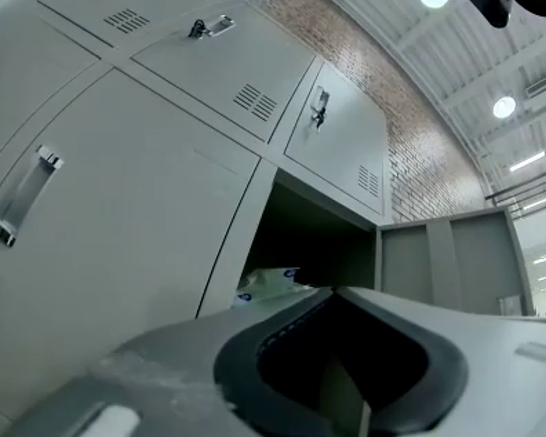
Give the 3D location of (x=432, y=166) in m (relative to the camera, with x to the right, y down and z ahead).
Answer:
(1.615, -0.494, 1.679)

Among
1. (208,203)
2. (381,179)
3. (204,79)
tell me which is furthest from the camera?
(381,179)

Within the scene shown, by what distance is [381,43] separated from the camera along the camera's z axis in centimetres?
239.6

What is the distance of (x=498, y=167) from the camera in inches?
128.89

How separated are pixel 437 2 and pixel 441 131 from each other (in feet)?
6.81

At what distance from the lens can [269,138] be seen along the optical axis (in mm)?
324

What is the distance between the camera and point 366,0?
2035 millimetres

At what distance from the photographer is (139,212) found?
0.707 ft

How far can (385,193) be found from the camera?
0.44m

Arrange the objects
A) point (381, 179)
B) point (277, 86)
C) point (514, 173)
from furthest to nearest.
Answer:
1. point (514, 173)
2. point (381, 179)
3. point (277, 86)

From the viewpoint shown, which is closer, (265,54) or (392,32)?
(265,54)

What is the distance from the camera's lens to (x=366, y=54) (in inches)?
71.24

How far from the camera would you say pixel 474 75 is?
2.15 m

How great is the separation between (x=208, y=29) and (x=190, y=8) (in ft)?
0.27

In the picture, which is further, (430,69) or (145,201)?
(430,69)

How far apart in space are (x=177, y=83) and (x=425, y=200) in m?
1.75

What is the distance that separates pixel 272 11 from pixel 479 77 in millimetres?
4124

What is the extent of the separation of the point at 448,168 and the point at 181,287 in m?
2.98

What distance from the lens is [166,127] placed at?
247mm

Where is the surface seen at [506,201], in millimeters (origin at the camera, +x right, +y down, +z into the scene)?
(4890, -102, 2725)

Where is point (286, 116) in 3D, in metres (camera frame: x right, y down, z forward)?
(0.019, -0.186, 0.353)

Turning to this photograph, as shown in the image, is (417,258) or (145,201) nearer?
(145,201)

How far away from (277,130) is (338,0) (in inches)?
150.00
